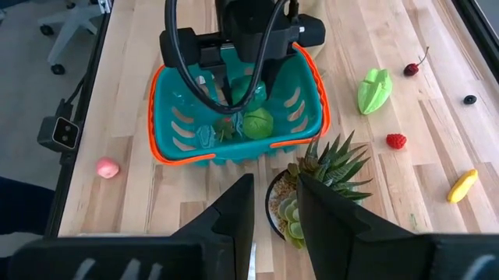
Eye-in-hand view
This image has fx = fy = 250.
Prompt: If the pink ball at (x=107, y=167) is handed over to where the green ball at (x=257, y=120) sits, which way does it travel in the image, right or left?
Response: right

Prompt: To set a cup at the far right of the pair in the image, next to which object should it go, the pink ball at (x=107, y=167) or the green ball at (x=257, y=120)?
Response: the green ball

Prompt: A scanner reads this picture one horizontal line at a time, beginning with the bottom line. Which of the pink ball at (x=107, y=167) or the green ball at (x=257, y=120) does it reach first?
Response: the pink ball

